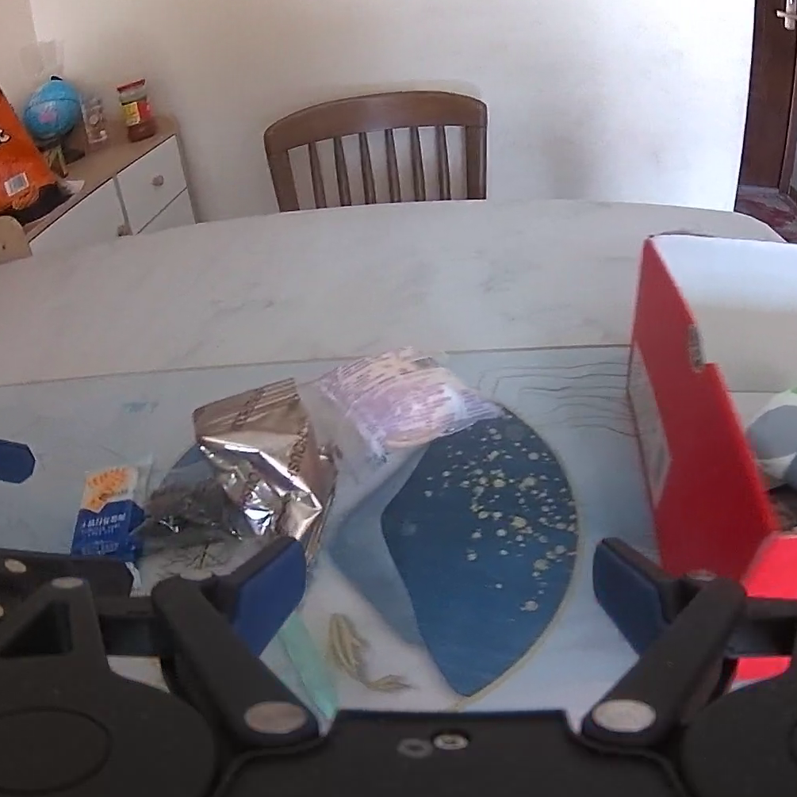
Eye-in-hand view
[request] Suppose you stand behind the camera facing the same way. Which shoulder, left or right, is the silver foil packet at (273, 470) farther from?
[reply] right
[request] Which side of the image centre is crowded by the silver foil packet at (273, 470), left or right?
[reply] left
